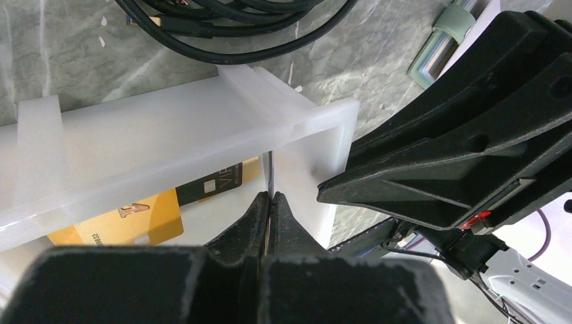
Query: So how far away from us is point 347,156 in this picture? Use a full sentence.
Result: From the viewpoint of this photo, point 347,156 is 15.4cm away.
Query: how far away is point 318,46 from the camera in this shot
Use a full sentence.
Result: The range from the camera to point 318,46 is 20.4cm.
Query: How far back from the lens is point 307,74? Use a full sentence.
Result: From where the picture was taken, point 307,74 is about 21.3cm away.
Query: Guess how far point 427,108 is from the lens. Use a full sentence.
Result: Point 427,108 is at a depth of 14.6cm.
